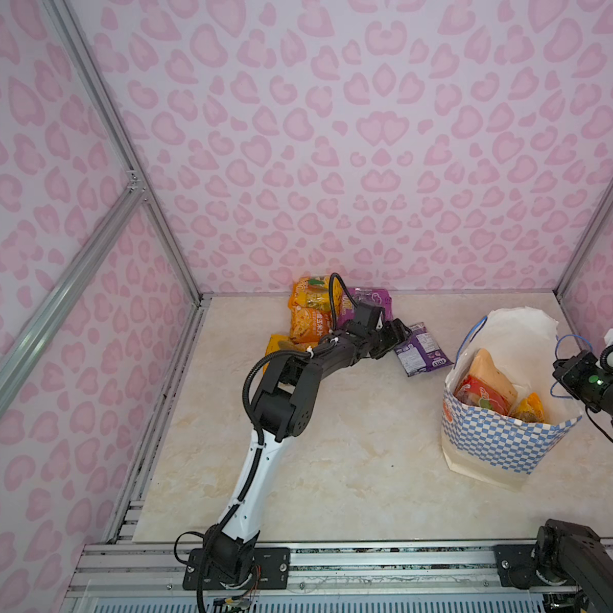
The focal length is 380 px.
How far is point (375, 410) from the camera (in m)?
0.972
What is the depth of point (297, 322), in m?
1.068
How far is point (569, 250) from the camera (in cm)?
115.2
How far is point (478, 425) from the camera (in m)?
0.716
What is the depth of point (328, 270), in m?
1.194
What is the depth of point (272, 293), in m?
1.242
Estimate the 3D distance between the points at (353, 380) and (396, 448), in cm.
21.4
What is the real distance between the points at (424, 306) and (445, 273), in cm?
12.5
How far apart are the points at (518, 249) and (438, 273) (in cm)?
24.4
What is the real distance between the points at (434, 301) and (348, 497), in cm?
64.7
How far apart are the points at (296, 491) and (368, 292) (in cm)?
58.4
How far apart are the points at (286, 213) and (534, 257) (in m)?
0.752
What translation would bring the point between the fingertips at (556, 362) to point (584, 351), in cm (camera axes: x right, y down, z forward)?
-0.8, -2.8, -10.5
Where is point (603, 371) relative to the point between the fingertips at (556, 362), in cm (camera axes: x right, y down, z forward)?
1.1, 0.2, -12.3
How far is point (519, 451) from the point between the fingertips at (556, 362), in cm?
18.3
